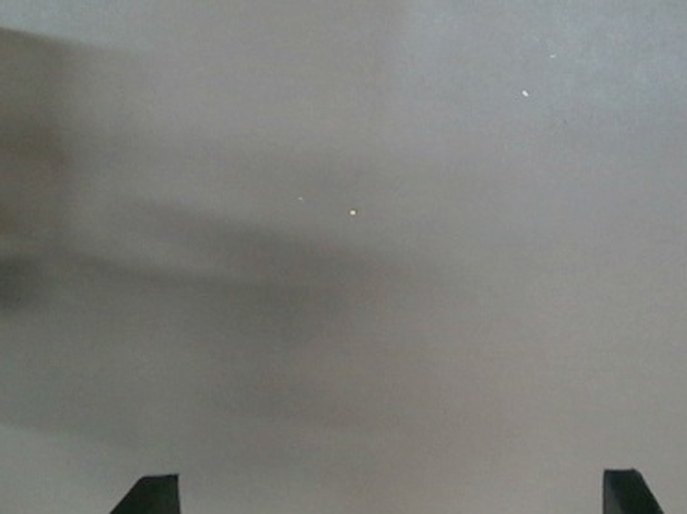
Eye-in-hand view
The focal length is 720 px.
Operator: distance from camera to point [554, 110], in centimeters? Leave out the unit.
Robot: 56.1
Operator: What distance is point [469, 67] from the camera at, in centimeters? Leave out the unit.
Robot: 56.5
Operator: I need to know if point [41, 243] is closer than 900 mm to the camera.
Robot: Yes.
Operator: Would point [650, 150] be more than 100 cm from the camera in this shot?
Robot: No.
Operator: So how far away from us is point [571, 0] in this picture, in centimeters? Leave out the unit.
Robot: 53.9
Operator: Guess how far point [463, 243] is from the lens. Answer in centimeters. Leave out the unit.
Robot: 59.9
